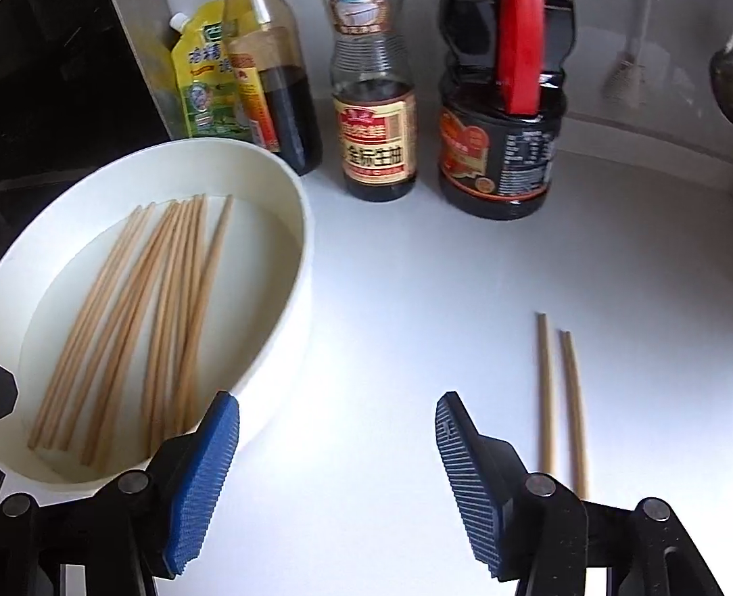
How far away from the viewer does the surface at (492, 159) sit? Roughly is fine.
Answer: Approximately 29 cm.
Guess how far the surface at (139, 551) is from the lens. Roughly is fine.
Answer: Approximately 6 cm.
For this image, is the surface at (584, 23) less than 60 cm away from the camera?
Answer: Yes.
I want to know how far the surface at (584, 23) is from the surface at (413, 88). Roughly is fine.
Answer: Approximately 20 cm.
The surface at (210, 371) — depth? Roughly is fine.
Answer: Approximately 25 cm.
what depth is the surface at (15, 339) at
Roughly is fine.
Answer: Approximately 26 cm.
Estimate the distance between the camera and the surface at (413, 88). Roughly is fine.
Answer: Approximately 29 cm.
